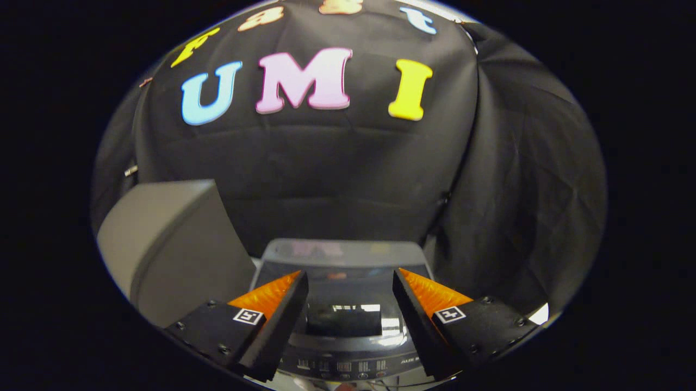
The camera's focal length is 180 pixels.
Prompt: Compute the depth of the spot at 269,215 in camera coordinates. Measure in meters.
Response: About 0.802 m from the camera.

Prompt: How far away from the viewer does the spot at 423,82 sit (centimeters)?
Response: Looks like 50.2 cm.

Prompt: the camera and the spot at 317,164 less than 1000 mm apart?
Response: yes

